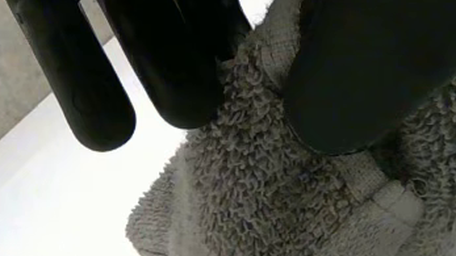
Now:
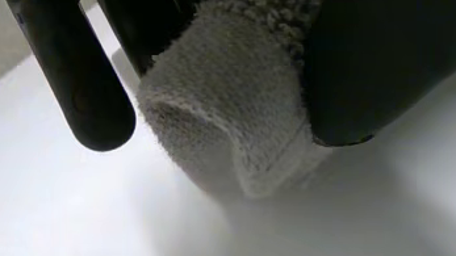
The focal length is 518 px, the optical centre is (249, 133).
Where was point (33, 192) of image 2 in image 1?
out of view
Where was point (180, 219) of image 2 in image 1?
out of view
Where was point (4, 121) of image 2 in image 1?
out of view
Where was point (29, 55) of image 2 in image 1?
[13, 128]
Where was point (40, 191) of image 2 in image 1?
out of view
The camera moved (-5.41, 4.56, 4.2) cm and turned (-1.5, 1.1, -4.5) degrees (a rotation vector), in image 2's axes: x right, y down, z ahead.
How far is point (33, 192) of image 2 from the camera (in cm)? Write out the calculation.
Match in image 1: out of view, so can't triangulate
Depth ~ 33.2 cm
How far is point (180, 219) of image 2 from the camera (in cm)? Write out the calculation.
Match in image 1: out of view, so can't triangulate
Depth ~ 22.8 cm
